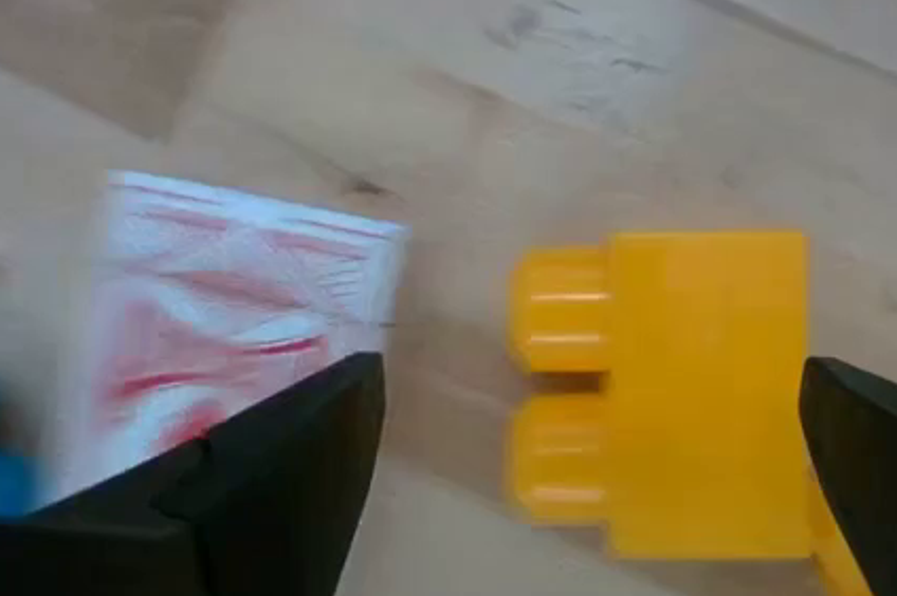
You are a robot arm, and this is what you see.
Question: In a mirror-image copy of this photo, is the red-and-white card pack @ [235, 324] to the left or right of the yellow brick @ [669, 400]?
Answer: right

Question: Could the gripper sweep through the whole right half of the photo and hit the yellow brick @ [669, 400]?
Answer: yes

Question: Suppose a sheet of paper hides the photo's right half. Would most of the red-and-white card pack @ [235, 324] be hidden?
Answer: no

